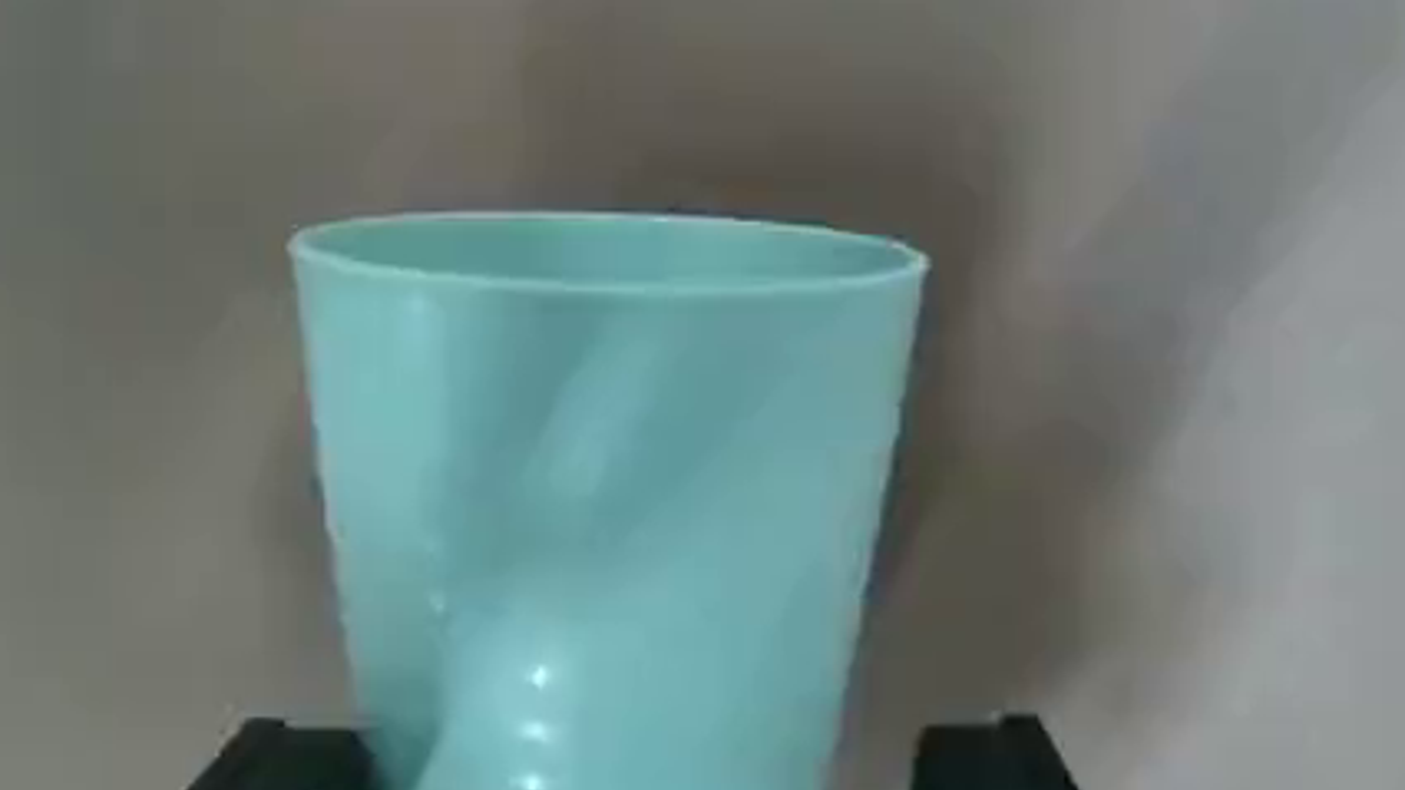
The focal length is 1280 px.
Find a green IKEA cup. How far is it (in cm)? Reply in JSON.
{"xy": [606, 431], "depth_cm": 12.7}
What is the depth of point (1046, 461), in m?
0.184
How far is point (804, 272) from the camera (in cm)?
16.3
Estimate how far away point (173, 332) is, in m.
0.200
